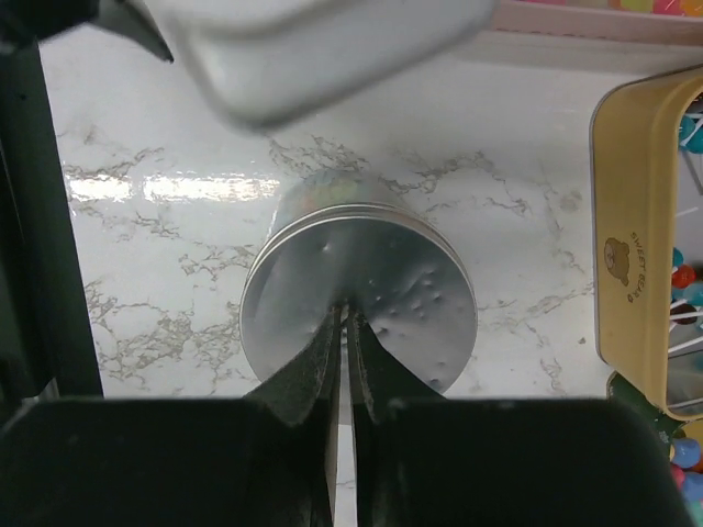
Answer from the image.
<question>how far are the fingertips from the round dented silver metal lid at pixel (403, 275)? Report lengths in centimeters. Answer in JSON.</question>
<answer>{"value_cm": 2.7}</answer>
